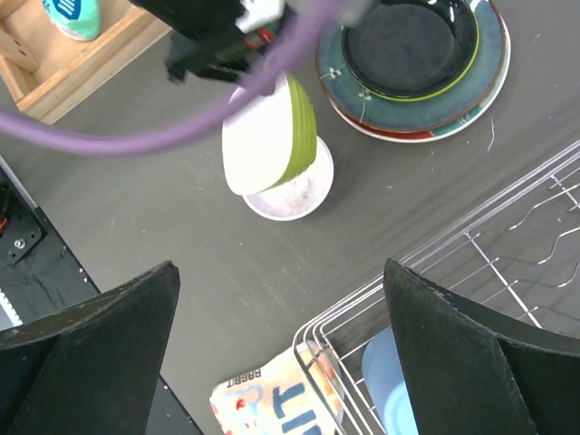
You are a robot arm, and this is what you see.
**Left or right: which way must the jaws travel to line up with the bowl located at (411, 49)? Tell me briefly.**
Right, that's it.

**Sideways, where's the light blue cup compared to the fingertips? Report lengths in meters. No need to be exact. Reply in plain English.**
0.09 m to the right to line up with the light blue cup.

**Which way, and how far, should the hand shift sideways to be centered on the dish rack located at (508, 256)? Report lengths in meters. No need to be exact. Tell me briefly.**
0.25 m to the right, approximately.

